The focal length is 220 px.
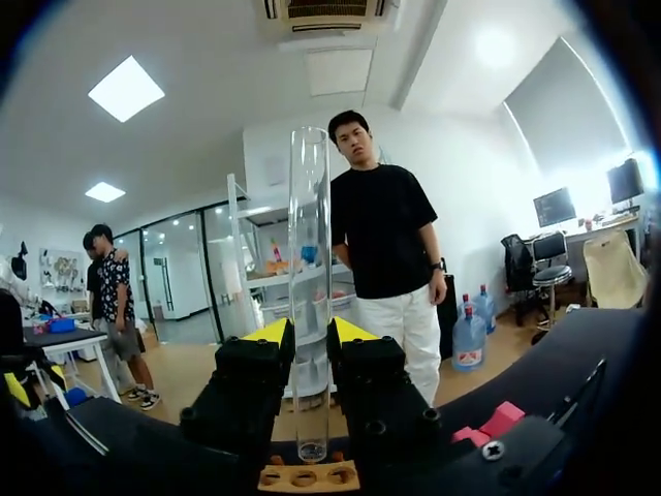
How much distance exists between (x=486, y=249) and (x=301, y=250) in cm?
239.4

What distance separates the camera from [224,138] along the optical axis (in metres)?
2.156

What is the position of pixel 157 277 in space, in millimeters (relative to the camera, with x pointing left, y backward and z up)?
(3233, -3522, -743)

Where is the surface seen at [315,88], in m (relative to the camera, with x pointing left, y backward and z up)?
(0.015, -1.652, 1.400)

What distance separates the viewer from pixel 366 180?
91.7 cm

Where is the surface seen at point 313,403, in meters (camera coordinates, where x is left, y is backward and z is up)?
(0.002, -0.090, -0.084)

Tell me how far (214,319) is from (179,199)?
2171mm

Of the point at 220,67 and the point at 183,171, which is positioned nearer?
the point at 220,67

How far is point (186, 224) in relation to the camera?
345.0 centimetres

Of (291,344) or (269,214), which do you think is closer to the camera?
(291,344)

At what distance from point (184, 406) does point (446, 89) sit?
12.730ft

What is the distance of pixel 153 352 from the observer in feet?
7.984

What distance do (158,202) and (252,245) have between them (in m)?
2.827

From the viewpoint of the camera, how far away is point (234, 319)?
324.3 centimetres

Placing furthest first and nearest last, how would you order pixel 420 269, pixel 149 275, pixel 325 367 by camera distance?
pixel 149 275, pixel 420 269, pixel 325 367

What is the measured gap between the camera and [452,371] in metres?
1.175

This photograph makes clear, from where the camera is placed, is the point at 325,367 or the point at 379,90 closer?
the point at 325,367

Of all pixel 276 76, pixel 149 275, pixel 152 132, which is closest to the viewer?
pixel 276 76

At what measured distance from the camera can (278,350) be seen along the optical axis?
7.5 centimetres

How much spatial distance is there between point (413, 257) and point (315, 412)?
2.863 ft

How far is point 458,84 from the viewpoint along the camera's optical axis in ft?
4.652

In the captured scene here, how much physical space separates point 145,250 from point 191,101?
11.321 ft

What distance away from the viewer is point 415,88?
63.52 inches
